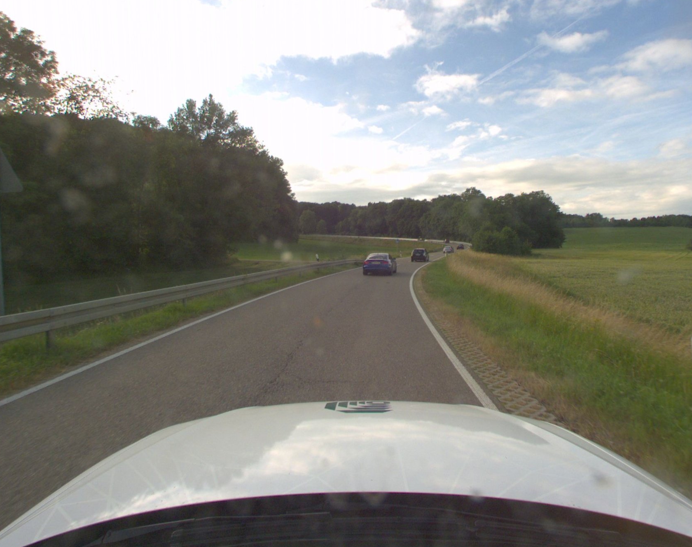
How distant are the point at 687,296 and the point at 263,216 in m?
41.9

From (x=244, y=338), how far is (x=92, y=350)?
2.20 meters

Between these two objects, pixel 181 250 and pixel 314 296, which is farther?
pixel 181 250

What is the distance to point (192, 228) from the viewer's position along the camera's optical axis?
4167 cm

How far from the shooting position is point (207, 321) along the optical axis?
8626 millimetres

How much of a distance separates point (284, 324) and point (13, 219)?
1584 inches

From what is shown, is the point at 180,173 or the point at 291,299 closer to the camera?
the point at 291,299

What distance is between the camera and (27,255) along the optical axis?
110ft

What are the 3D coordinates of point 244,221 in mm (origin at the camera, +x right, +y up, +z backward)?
(-10847, 5561, -42716)

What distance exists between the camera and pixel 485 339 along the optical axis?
21.9 ft

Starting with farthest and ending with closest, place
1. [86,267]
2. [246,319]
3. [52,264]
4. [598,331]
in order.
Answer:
[86,267]
[52,264]
[246,319]
[598,331]

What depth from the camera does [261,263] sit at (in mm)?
51787

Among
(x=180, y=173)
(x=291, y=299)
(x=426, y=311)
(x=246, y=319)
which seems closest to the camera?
(x=246, y=319)

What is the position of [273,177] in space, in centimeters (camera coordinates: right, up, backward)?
(-867, 1145, -4745)

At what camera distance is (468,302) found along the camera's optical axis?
36.2 ft

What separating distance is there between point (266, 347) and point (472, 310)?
5565 mm

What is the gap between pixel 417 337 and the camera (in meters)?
7.00

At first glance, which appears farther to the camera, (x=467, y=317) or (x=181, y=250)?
(x=181, y=250)

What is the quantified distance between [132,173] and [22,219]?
32.8ft

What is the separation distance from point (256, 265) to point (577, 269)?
3750 centimetres

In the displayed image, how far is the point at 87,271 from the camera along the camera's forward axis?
122ft

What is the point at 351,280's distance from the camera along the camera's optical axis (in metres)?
20.0

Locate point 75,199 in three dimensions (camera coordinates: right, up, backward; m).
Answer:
(-23.51, 6.40, -34.81)
